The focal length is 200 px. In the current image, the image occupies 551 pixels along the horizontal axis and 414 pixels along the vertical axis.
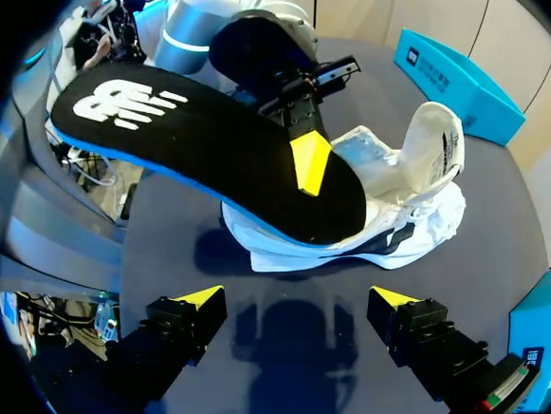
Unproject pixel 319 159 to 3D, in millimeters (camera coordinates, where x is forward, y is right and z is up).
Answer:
(125, 28, 31)

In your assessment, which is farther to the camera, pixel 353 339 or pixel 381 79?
pixel 381 79

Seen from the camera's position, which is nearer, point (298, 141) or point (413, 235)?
point (298, 141)

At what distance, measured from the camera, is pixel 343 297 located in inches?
7.59

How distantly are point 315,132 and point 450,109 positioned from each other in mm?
431

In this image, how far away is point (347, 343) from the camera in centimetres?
16.9

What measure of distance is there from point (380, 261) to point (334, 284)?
0.191 feet

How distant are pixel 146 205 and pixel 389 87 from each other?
22.24 inches

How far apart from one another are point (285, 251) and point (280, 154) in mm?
89

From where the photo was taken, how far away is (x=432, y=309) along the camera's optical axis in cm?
5.4

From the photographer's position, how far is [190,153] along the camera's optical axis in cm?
7.9

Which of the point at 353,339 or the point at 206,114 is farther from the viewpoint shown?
the point at 353,339

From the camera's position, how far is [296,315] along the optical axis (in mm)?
190

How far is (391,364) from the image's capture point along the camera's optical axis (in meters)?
0.15

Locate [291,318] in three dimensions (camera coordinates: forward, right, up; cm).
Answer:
(19.0, 1.5, -11.9)

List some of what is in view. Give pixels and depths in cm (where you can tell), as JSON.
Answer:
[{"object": "shoe", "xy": [393, 188]}, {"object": "insole", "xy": [210, 145], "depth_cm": 8.6}, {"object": "dark table", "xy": [512, 231]}]

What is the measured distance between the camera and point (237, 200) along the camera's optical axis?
93 mm

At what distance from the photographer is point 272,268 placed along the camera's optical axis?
20.7cm
